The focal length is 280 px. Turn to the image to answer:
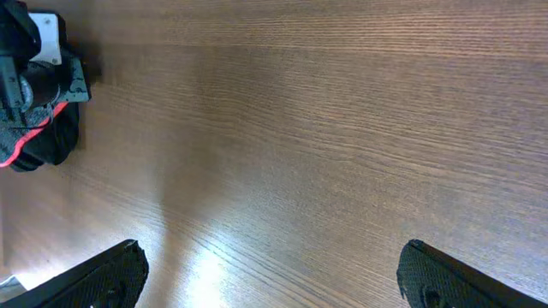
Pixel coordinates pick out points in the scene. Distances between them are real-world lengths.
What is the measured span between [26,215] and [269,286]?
2.429 ft

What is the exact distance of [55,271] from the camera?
649 millimetres

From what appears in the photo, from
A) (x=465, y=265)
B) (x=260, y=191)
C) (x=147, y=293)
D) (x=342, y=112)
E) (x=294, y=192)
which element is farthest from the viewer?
(x=147, y=293)

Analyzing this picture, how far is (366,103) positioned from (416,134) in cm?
5.1

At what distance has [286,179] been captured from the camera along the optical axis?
0.31 metres

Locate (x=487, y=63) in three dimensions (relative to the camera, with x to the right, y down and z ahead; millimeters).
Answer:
(166, -69, 211)

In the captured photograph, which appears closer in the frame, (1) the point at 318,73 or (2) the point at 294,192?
(1) the point at 318,73

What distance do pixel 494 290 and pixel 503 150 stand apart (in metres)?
0.20

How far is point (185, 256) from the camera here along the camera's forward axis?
1.335 feet

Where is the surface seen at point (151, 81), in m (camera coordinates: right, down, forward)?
(-0.179, -0.107, 0.412)

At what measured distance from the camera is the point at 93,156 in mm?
515

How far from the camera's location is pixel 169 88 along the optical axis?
39.3cm

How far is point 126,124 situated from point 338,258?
1.256 ft

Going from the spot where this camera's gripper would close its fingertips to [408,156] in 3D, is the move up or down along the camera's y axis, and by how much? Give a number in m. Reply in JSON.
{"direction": "up", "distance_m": 0.031}

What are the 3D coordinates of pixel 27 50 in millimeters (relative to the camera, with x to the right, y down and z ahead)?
(-283, -119, 320)

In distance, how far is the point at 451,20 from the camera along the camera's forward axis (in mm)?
220

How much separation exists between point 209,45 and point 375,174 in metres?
0.25

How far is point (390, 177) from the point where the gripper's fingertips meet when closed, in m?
0.19

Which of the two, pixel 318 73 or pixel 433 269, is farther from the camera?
pixel 318 73

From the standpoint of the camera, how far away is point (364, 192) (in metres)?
0.27

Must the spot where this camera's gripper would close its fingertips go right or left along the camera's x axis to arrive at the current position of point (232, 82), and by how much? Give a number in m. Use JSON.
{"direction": "left", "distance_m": 0.047}

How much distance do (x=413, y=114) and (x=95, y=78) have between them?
51.3 centimetres

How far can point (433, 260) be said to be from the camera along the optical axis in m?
0.08

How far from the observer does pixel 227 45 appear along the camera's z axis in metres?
0.33

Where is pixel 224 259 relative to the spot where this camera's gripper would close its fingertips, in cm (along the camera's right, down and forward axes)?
(-6.2, 10.6, 27.2)

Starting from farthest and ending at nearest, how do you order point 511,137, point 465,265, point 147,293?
point 147,293
point 511,137
point 465,265

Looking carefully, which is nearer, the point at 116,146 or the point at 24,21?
the point at 24,21
